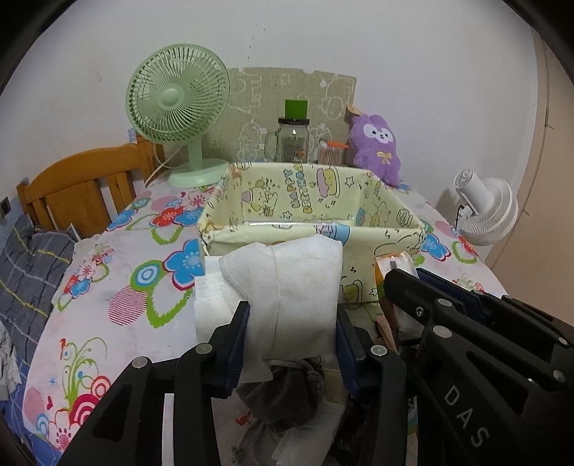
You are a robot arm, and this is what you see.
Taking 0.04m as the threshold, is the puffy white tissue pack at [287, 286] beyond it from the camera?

yes

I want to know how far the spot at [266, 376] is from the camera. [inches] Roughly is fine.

roughly 4in

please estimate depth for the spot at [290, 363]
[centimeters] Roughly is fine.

roughly 13cm

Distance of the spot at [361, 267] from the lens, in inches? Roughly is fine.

roughly 7in

